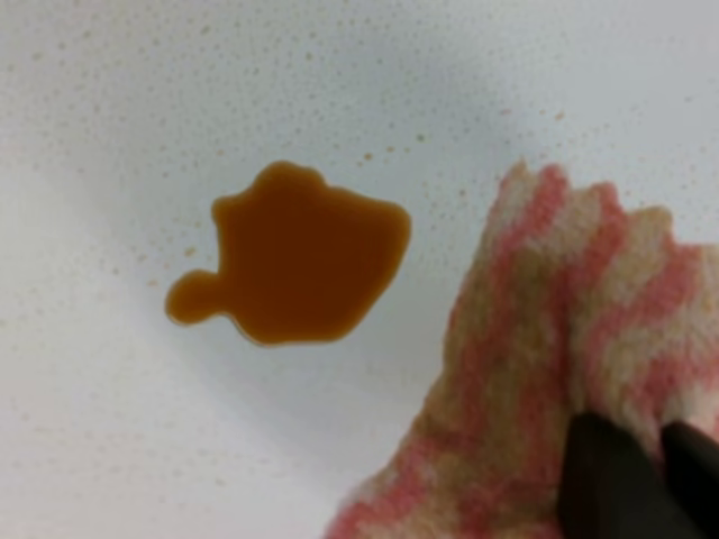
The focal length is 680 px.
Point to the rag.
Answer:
[528,371]

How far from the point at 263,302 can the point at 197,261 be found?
0.91 inches

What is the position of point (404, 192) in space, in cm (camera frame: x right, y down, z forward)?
(1.7, -2.8, 19.8)

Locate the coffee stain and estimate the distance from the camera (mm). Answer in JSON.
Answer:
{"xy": [294, 267], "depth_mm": 198}

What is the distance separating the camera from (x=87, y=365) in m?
0.202

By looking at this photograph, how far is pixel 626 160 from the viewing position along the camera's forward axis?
0.197 m

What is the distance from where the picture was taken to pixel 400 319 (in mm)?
197

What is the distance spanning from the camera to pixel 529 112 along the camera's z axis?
0.199 metres

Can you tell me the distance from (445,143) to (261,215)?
5.8 cm

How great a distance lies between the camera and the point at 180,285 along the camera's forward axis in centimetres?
20.1

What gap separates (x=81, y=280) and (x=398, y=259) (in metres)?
0.093

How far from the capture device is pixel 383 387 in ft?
0.655

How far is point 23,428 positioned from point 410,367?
0.115 m

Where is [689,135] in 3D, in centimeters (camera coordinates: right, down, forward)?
(10.0, -4.5, 20.1)

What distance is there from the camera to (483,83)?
201 millimetres

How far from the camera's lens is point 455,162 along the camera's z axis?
0.198 metres
